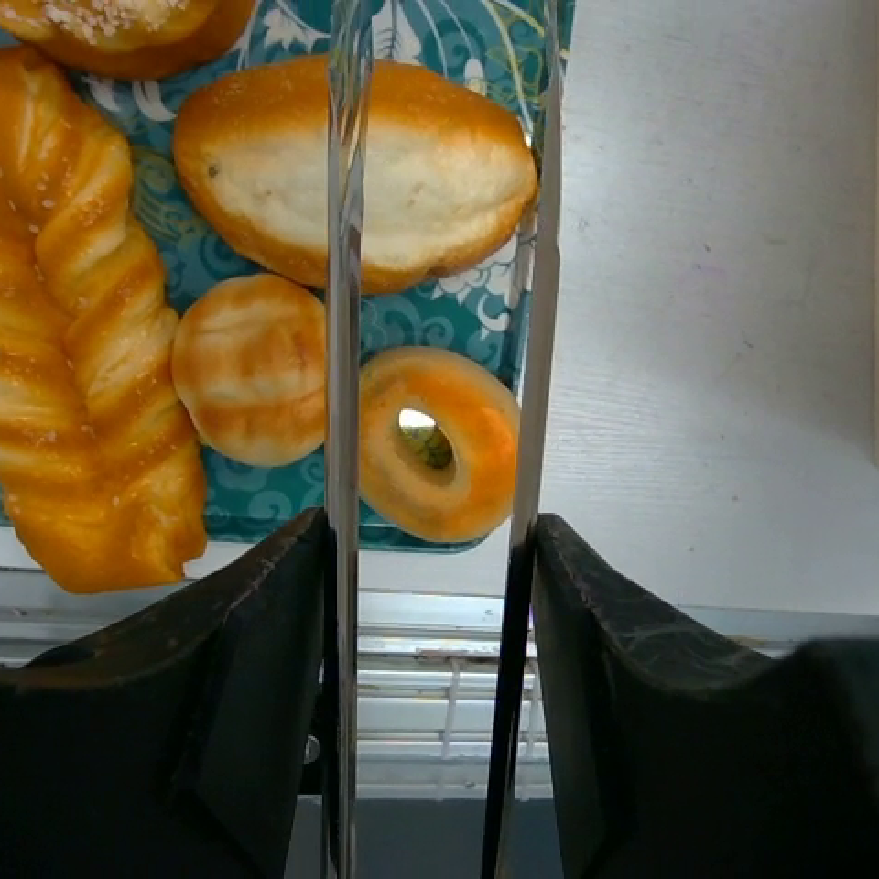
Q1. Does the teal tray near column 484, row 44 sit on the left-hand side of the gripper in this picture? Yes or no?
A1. No

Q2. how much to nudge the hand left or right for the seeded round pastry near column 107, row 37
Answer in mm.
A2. Left: 111 mm

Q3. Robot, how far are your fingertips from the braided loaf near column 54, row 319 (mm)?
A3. About 234 mm

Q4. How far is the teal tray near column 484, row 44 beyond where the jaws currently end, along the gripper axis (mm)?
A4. About 259 mm

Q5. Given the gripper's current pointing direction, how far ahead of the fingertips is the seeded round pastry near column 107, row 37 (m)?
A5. About 0.170 m

